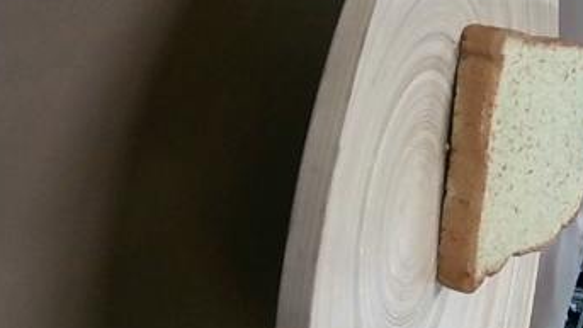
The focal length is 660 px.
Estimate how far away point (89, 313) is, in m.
0.15
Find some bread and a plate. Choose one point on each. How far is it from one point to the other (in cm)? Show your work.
Bread: at (519, 153), depth ≈ 29.1 cm
Plate: at (400, 153), depth ≈ 23.7 cm
Offset across the image ≈ 5.8 cm
Depth offset = 29.1 - 23.7 = 5.4 cm
Total distance = √(offset across the image² + depth offset²) = √(5.8² + 5.4²) = 7.9 cm
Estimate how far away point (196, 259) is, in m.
0.19
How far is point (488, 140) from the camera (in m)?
0.27
